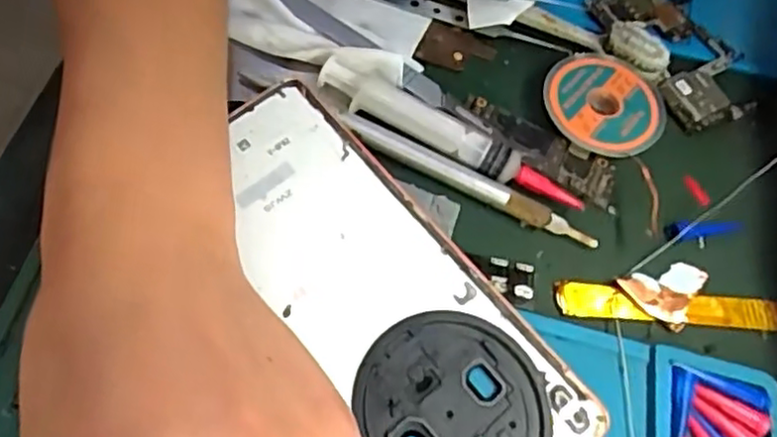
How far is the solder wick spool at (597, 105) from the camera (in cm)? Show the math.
Edge pixels: (544, 105), (664, 105)
Physical size across the view: about 4.7 cm
Apparent size = 664 - 544 = 120 px
Focal length: about 660 px
Distance from the camera = focal length * physical size / apparent size = 660 * 4.7 / 120 = 25.9 cm
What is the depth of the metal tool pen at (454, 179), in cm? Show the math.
Edge pixels: (341, 120), (598, 245)
Physical size across the view: about 10.5 cm
Apparent size = sqrt((598 - 341)^2 + (245 - 120)^2) = 286 px
Distance from the camera = focal length * physical size / apparent size = 660 * 10.5 / 286 = 24.2 cm
